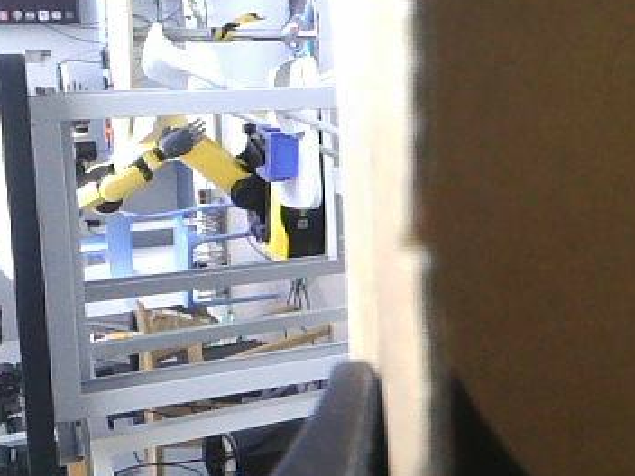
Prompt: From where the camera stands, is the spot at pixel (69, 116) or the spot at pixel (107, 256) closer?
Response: spot at pixel (69, 116)

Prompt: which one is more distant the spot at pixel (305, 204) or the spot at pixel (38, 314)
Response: spot at pixel (305, 204)

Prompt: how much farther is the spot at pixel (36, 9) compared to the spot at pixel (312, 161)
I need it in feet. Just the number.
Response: 6.3

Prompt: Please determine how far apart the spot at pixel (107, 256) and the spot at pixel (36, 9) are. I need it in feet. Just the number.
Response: 5.2

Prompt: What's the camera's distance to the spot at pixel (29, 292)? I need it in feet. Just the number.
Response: 4.9

